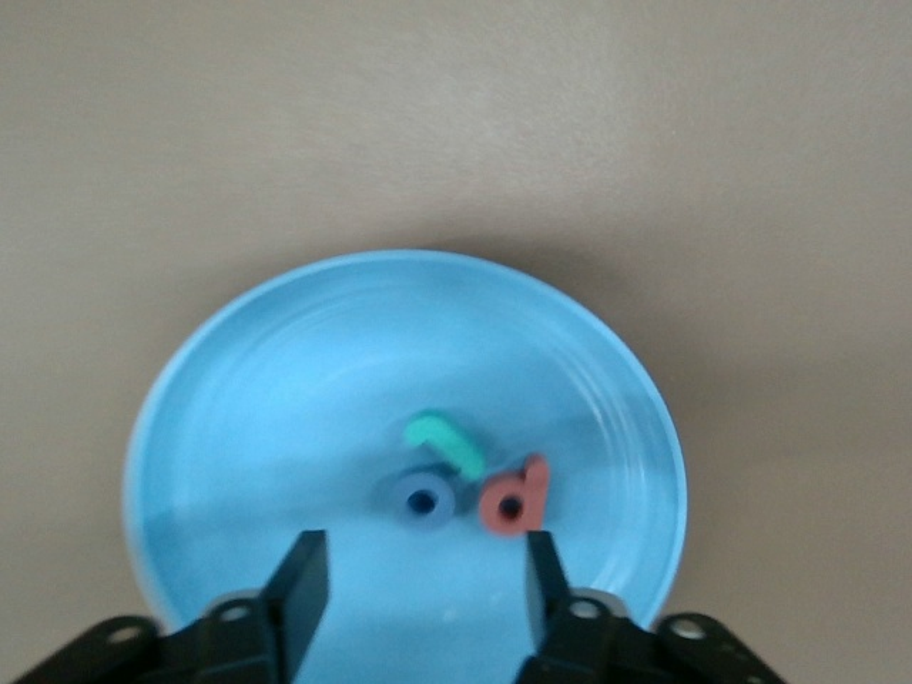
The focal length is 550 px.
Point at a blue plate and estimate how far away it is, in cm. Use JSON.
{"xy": [267, 435], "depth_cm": 19.8}
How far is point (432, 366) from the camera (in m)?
0.193
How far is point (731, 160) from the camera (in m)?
0.185
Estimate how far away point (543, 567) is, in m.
0.134
